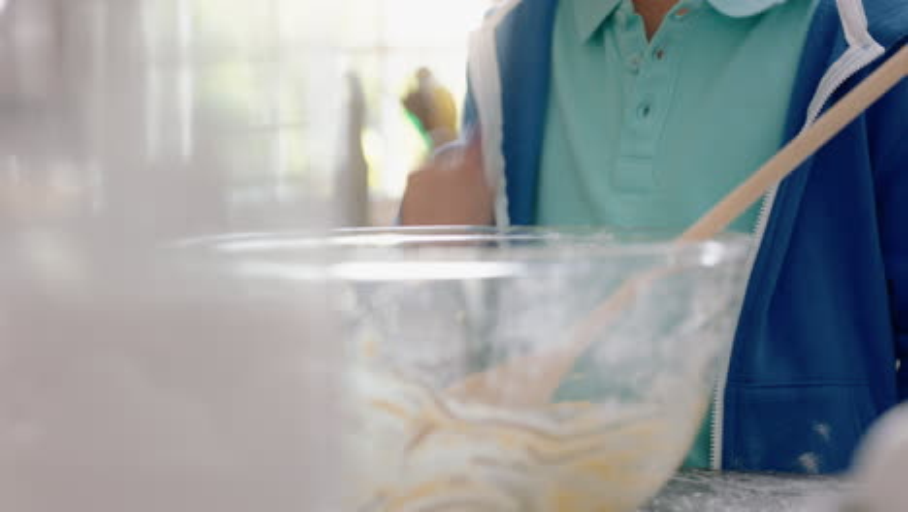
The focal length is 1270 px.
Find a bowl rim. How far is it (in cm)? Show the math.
Position in the image: (468, 243)
Endpoints: (177, 243), (747, 249)
Size in the image = sqrt((747 - 177)^2 + (249 - 243)^2) = 570 px
Real size: about 26.0 cm
Distance = focal length * real size / size in the image = 1270 * 26.0 / 570 = 57.9 cm
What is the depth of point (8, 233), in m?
0.386
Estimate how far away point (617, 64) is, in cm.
87.6
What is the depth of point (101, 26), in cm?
38.3
